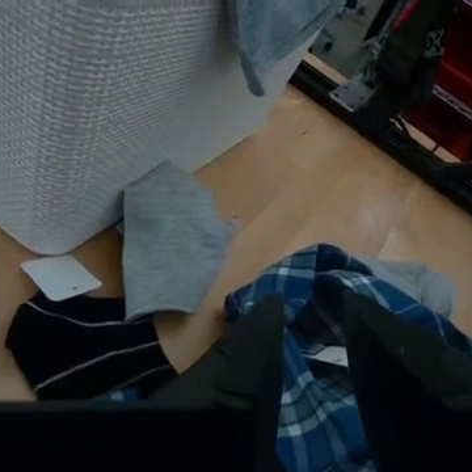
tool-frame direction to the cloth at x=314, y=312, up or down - down
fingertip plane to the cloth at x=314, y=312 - 13.5 cm
